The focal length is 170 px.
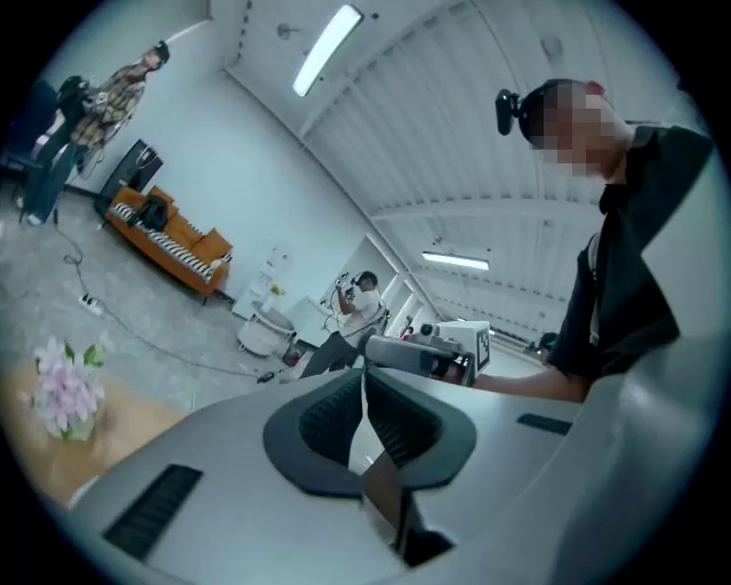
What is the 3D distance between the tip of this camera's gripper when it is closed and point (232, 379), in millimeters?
1619

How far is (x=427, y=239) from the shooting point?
124.20 inches

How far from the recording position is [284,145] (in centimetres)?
218.2

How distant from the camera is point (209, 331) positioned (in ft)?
4.50

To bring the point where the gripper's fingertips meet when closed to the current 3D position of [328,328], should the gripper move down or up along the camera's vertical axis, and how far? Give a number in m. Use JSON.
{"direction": "down", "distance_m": 0.708}

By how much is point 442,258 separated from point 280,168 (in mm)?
3072

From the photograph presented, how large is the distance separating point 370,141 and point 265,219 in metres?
1.92

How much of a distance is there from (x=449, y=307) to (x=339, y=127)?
16.933 ft

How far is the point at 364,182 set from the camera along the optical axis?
2729mm

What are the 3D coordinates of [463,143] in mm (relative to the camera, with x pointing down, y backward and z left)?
(-1451, -1291, -1001)

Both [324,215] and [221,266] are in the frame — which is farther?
[324,215]

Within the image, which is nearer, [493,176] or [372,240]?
[493,176]

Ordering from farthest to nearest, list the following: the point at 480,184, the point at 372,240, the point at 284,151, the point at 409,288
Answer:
the point at 409,288
the point at 372,240
the point at 284,151
the point at 480,184

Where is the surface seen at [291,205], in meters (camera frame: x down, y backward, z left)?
(-1.338, -2.544, 1.186)

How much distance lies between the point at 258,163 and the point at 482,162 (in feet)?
9.83

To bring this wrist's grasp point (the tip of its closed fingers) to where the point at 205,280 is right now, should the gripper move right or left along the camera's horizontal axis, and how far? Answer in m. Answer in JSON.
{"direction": "left", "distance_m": 1.819}

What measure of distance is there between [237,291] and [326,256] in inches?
64.76

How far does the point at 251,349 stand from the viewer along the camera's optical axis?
1.56 m

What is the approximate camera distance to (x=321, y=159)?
2.46m

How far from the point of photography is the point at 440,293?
4884mm

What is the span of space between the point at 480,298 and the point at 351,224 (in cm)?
345.9

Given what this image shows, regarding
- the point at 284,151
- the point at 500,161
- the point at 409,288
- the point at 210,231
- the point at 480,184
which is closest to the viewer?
the point at 500,161

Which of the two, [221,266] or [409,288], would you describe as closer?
[221,266]

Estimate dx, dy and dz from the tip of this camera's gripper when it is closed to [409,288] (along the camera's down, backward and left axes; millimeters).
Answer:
(5, -4874, -1333)

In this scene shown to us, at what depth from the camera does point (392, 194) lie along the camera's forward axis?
104.01 inches

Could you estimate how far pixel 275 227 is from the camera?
2.49 metres

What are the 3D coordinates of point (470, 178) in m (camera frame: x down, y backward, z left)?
(-1.244, -1.605, -1.219)
